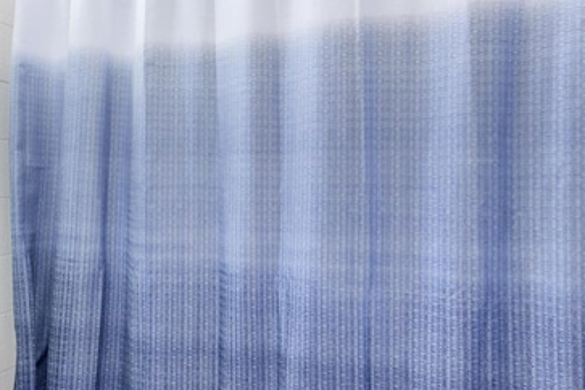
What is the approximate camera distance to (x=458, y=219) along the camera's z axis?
811 millimetres

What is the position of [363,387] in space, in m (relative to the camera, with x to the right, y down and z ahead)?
(0.14, 0.39, 0.90)

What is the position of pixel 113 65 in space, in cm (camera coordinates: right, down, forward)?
(-46, -33, 107)

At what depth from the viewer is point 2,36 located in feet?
3.67

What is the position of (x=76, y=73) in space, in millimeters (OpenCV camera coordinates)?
(-545, -308, 1054)

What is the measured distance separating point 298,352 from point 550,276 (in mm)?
490

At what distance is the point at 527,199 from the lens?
792 mm

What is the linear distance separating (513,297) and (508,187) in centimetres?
20

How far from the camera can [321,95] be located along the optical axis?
879 mm

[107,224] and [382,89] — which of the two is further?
[107,224]

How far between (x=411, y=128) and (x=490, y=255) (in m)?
0.28

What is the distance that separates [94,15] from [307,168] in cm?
68

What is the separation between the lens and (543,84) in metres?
0.77

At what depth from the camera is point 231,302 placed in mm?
988

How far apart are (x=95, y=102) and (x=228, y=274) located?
1.78 feet

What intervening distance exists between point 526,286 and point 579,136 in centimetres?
27

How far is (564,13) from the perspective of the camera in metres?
0.75

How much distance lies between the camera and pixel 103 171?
1079 mm

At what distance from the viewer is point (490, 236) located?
32.0 inches

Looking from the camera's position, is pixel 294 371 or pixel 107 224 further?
pixel 107 224

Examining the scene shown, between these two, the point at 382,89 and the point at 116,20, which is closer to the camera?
the point at 382,89
